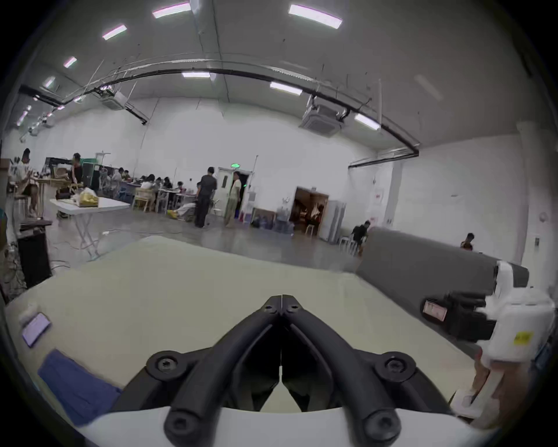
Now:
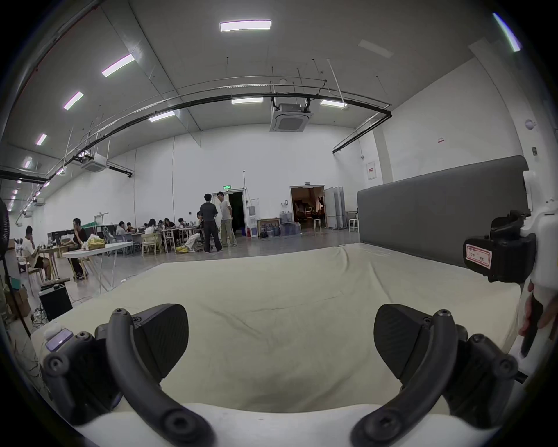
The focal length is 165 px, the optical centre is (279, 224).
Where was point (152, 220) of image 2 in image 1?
[151, 175]
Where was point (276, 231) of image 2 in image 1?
[269, 224]
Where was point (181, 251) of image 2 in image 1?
[171, 215]
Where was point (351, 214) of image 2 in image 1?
[345, 232]
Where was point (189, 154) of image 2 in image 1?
[210, 120]
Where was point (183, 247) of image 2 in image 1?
[174, 212]
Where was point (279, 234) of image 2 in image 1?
[270, 228]
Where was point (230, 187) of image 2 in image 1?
[239, 166]
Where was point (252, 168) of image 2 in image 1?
[266, 155]
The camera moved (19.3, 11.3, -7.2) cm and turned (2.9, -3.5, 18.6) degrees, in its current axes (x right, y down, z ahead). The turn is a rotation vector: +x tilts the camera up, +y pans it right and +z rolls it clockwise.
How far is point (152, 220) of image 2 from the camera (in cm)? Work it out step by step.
Match in image 1: (151, 175)
Lens distortion: too large to triangulate
Depth by eye ≈ 431.8 cm
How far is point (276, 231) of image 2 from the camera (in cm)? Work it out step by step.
Match in image 1: (269, 224)
Lens distortion: small
With the camera's turn undone = (269, 224) rotated by (-2.9, 3.5, -18.6) degrees = (281, 234)
Disparity in x = 281 − 276 = 5 px, too small to triangulate
Depth by eye ≈ 658.5 cm
